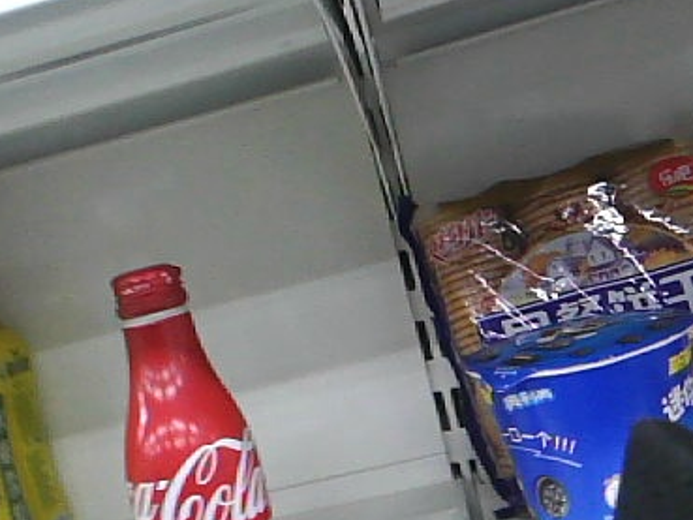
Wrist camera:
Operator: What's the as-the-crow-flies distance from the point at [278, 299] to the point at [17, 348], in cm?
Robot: 17.8
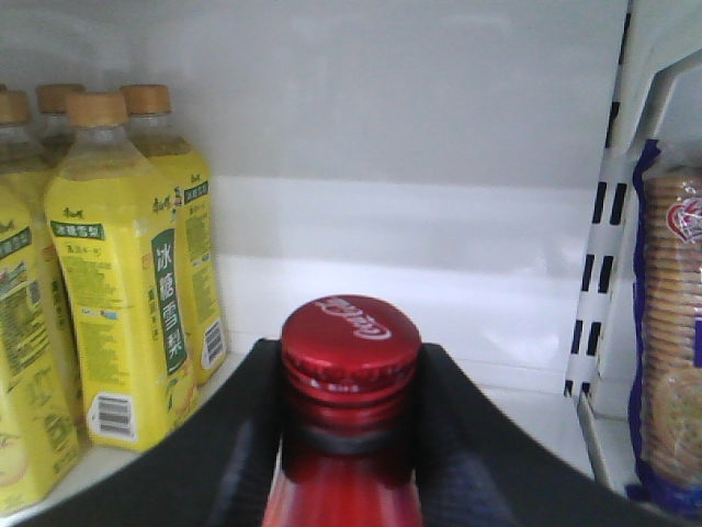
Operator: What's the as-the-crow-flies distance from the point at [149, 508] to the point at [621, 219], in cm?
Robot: 35.1
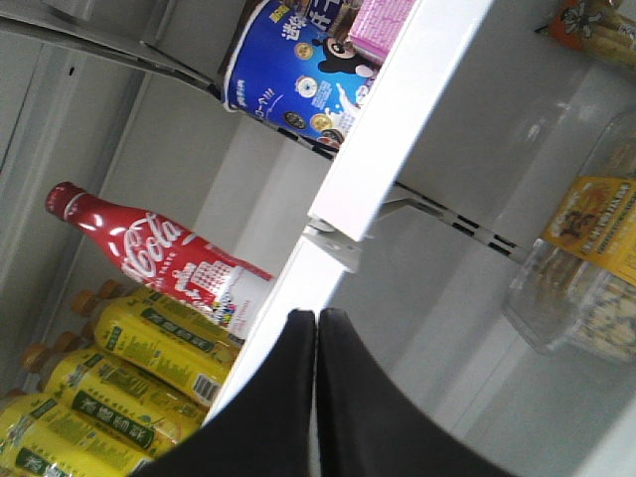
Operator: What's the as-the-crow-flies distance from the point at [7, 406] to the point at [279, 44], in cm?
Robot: 42.2
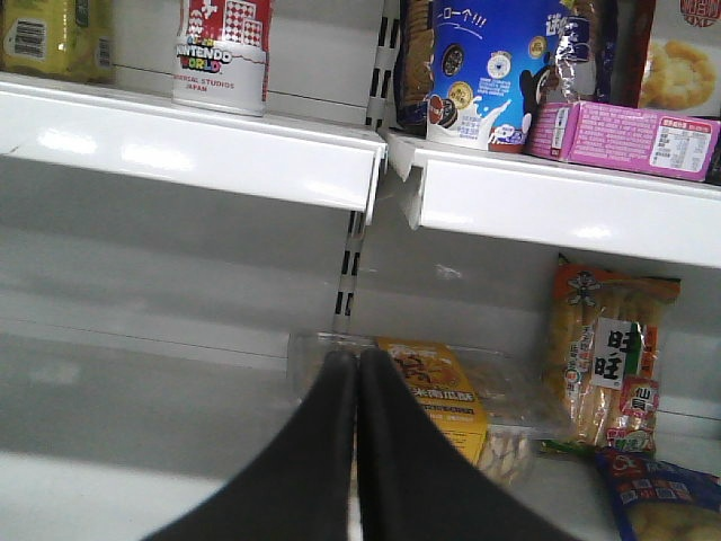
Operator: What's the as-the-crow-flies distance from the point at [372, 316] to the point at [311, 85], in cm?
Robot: 26.1
